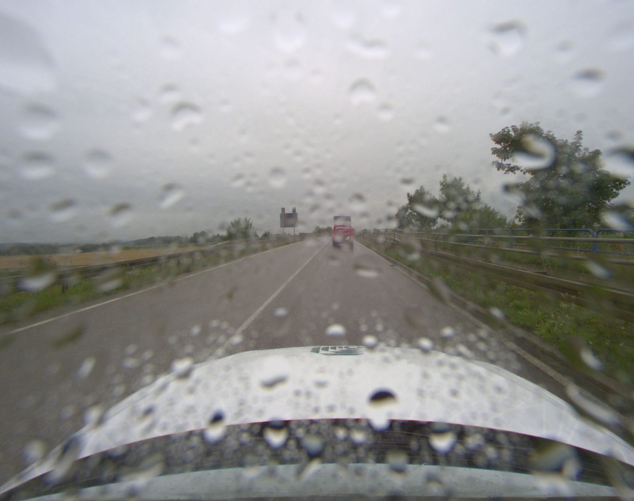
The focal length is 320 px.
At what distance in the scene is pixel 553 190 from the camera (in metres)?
13.4

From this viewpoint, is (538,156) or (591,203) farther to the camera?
(591,203)

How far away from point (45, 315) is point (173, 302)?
209 cm

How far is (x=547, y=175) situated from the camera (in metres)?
12.9

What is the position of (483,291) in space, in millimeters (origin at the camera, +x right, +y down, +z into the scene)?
(3287, 804, 6178)

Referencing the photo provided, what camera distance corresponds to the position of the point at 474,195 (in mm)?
26367

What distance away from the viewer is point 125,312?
6.14m

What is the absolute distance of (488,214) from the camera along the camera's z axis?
19.8m

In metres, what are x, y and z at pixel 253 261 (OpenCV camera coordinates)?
(-3.07, 0.49, 15.74)

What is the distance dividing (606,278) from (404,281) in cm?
495

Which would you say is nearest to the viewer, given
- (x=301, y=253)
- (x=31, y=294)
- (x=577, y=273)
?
(x=31, y=294)

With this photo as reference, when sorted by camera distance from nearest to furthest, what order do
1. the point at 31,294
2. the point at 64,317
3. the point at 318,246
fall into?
1. the point at 64,317
2. the point at 31,294
3. the point at 318,246

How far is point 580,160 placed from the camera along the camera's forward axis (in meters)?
13.1

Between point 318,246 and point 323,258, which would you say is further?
point 318,246

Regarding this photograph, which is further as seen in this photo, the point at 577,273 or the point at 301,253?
the point at 301,253

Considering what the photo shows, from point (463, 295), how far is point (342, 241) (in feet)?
67.3

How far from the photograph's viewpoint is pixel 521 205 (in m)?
15.8

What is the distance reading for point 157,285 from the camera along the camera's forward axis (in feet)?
30.2

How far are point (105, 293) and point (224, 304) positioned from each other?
12.0ft

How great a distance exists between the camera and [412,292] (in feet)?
24.1

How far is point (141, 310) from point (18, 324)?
178 centimetres

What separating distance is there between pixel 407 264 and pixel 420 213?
2779cm

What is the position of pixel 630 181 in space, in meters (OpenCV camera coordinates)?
(12.66, -2.73, 12.02)
